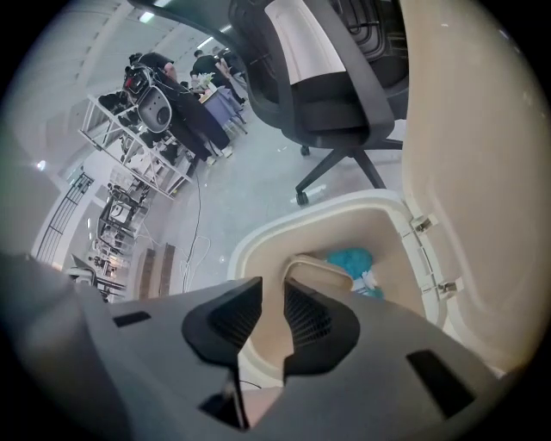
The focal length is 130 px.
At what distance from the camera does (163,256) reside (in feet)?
3.28

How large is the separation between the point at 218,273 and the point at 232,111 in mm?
1697

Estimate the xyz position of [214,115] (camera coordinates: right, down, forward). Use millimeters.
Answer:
(-719, -1197, 1247)

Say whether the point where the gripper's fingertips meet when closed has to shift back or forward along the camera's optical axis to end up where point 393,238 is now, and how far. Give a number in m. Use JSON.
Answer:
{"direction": "forward", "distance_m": 0.028}

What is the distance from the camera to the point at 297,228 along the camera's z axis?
0.18m

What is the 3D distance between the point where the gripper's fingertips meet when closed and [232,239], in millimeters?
746

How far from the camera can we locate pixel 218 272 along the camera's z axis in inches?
29.05

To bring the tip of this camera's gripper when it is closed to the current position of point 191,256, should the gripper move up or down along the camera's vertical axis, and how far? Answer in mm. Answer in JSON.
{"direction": "down", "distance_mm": 280}

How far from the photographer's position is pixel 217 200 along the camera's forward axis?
1.10 meters

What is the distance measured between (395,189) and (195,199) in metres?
1.75

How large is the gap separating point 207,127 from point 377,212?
180.7 cm

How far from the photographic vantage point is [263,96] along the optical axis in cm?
29.0

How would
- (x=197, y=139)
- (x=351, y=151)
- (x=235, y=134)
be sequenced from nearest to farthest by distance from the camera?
(x=351, y=151) → (x=197, y=139) → (x=235, y=134)

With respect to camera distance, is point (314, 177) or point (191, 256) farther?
point (191, 256)

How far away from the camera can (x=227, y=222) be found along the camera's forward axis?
89.7cm

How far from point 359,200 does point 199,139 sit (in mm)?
1931

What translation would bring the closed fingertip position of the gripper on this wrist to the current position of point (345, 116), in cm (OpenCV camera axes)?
(14.9, -25.2, 9.8)

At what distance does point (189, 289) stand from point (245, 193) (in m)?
0.84

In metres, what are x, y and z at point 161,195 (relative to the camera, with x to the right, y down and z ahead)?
(-1.959, -0.346, 1.814)

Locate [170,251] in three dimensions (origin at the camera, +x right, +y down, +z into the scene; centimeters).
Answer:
(-105.3, 35.3, 107.6)

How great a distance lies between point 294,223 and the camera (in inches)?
6.97

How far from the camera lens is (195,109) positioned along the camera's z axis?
107.8 centimetres

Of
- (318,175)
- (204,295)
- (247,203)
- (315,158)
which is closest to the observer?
(204,295)

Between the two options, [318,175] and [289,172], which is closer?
[318,175]

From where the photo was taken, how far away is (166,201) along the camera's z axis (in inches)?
73.20

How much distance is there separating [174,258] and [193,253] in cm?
36.6

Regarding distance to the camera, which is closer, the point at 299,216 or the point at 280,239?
the point at 299,216
